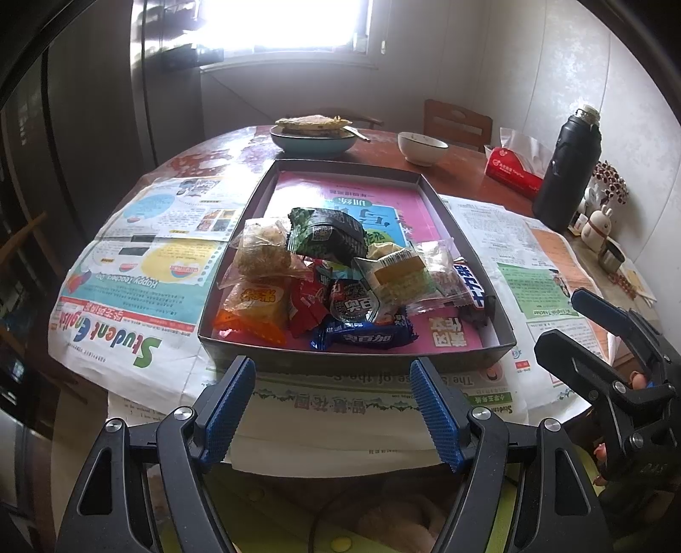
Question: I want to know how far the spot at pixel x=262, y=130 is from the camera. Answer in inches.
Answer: 25.6 in.

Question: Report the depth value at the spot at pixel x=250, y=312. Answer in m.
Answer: 0.171 m.

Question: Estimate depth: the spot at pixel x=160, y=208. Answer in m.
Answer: 0.318 m.

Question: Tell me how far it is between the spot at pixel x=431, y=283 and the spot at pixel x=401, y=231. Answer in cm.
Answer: 13.8 cm.

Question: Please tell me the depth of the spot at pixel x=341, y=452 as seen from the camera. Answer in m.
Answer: 0.145 m.

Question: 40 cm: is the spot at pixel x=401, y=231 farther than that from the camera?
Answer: No.

